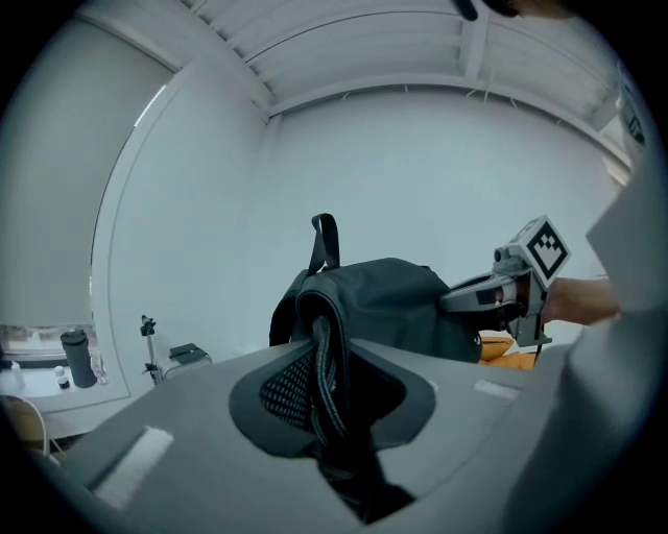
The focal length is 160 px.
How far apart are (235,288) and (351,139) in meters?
1.573

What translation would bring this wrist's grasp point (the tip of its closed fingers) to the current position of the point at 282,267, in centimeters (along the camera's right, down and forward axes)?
(-39.0, -3.7, 104.0)

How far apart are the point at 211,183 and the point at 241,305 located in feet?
3.355

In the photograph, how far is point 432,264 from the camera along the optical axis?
0.835 meters

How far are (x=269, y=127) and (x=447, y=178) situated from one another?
180.5 centimetres

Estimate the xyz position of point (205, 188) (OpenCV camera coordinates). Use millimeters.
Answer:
(-935, -565, 894)

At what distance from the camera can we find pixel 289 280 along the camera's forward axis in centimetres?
112.1

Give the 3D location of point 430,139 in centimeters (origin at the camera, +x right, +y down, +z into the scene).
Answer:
(72.2, -93.9, 86.9)

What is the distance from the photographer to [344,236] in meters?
1.018

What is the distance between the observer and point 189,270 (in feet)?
2.773

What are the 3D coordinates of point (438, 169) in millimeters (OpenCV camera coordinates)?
(714, -650, 849)

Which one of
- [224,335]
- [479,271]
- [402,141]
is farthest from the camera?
[224,335]

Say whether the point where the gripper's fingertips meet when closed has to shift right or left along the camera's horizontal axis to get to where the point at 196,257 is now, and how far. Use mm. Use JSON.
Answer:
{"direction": "left", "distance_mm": 956}

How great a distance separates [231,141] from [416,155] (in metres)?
1.503

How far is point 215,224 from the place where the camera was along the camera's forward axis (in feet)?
3.340

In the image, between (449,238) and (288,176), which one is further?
(288,176)

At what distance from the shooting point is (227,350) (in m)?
1.093

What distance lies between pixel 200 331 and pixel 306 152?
5.456 ft

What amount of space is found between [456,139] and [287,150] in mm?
1437

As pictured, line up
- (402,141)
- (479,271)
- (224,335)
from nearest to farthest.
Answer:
(479,271) → (402,141) → (224,335)

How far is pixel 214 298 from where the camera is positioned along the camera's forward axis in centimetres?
102.8

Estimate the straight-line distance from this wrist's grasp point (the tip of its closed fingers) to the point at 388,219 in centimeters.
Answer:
95.8

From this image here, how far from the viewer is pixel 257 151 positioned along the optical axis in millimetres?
1300

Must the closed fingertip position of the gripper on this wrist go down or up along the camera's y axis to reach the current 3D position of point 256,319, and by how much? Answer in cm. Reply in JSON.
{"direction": "down", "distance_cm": 40.1}

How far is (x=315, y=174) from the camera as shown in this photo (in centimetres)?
113.4

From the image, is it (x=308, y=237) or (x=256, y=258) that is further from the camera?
(x=256, y=258)

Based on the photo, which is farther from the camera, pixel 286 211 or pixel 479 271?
pixel 286 211
